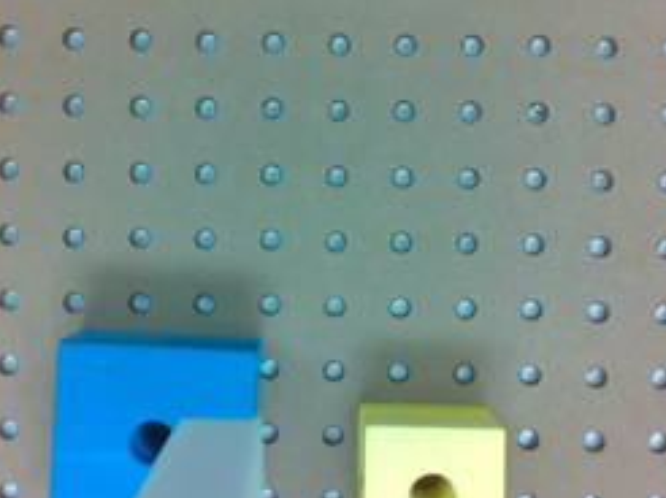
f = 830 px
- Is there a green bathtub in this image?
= No.
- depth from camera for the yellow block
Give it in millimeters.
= 317
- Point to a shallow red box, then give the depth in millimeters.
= Not in frame.
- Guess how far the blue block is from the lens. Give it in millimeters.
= 287
